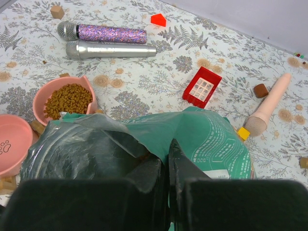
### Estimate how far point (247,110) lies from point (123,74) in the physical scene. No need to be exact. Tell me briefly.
About 34 centimetres.

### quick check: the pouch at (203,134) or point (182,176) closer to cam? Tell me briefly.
It looks like point (182,176) is nearer.

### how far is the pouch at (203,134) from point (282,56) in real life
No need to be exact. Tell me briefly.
Approximately 61 centimetres.

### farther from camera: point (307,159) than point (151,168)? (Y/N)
Y

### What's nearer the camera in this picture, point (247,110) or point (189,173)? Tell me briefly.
Point (189,173), it seems.

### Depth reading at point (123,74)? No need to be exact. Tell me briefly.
Roughly 56 centimetres.

